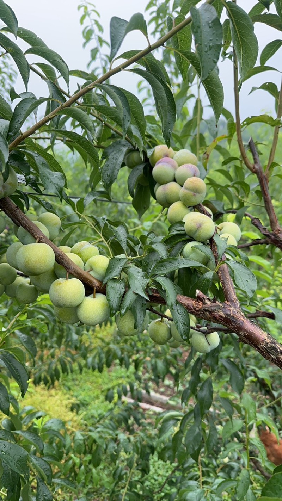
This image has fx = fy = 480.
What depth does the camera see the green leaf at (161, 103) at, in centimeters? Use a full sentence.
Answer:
The camera's distance to the green leaf at (161, 103) comes out to 55.3 cm.
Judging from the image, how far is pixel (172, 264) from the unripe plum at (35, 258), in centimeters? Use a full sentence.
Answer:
The 3D distance between pixel (172, 264) and the unripe plum at (35, 258) comes to 16.1 cm.
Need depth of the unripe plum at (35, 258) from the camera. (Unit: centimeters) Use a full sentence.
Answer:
Judging by eye, the unripe plum at (35, 258) is 54.7 cm from the camera.
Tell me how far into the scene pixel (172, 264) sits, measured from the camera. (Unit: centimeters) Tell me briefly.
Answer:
The camera sees pixel (172, 264) at a depth of 58.0 cm.
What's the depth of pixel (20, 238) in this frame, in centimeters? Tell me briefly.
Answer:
The distance from the camera to pixel (20, 238) is 58.9 cm.
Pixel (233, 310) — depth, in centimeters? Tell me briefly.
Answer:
Judging by eye, pixel (233, 310) is 56.6 cm from the camera.
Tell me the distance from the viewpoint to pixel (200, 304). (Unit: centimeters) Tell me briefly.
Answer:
Pixel (200, 304) is at a depth of 57.2 cm.
